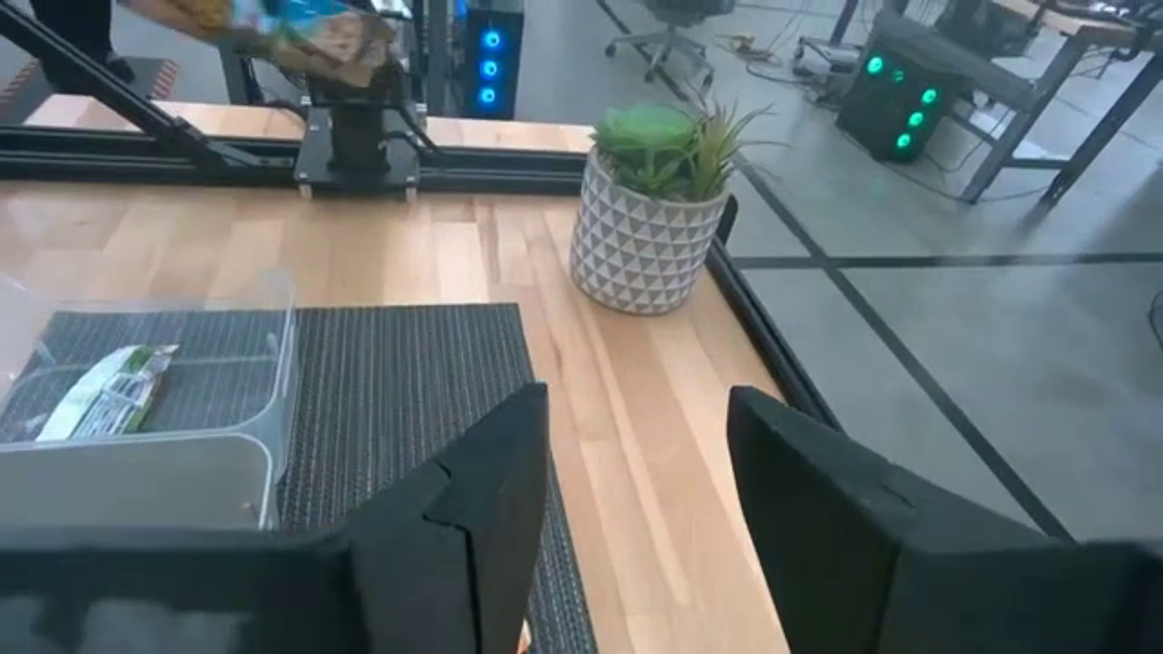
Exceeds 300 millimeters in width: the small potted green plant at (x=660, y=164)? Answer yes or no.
no
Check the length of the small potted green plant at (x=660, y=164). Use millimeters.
~184 millimeters
